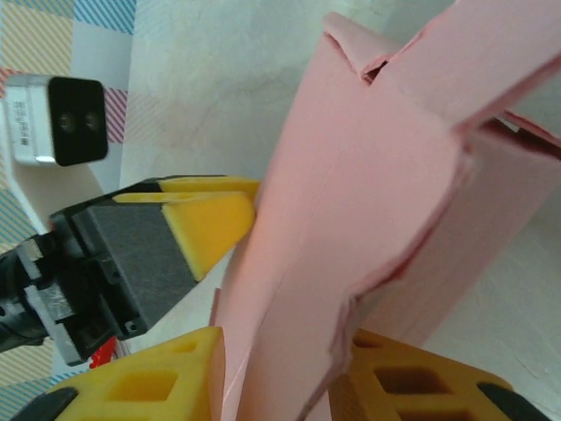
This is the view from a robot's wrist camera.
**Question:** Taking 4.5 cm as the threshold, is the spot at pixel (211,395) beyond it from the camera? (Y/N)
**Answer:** Y

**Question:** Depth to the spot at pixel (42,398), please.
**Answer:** 6.1 cm

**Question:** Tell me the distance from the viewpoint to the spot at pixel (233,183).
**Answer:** 19.9 cm

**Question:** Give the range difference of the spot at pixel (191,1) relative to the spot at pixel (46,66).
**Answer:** -18.3 cm

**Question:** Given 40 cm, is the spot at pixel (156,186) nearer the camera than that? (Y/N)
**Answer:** Y

